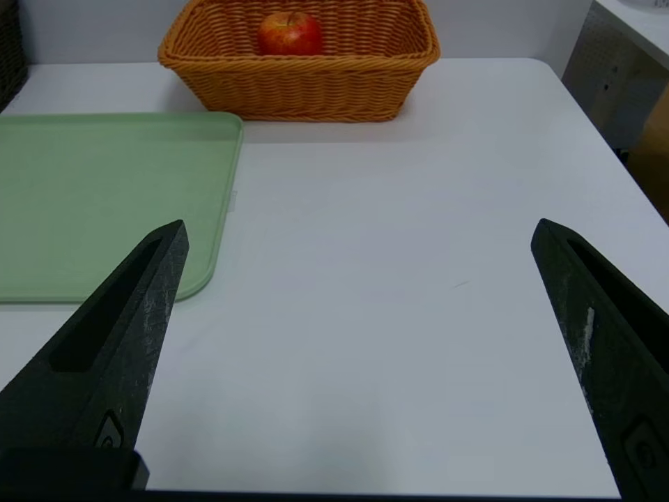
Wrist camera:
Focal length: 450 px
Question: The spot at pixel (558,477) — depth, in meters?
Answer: 0.267 m

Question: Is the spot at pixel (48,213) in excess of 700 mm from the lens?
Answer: nope

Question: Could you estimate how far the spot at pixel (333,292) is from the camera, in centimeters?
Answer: 35.7 cm

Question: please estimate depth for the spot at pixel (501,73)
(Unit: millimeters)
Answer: 605 mm

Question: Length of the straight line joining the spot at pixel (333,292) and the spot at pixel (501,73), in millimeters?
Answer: 427 mm

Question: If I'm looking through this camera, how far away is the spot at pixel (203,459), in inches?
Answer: 10.7 in

